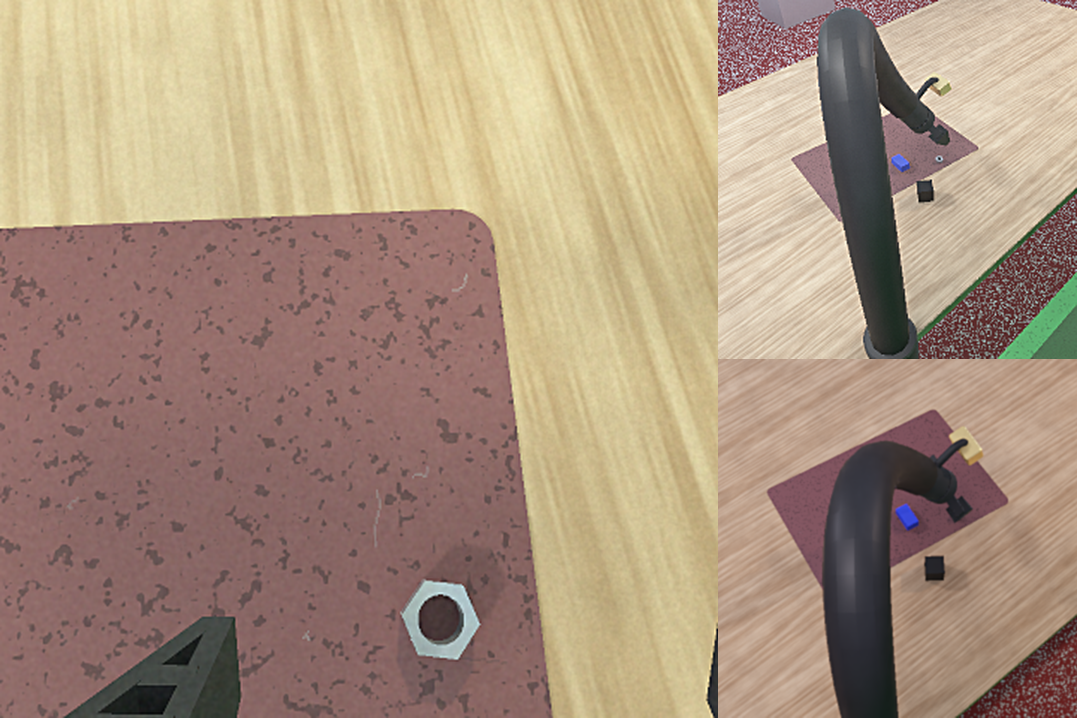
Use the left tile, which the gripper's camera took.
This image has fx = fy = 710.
Is the gripper lined up with the nut to within 3 cm? Return a boolean. false
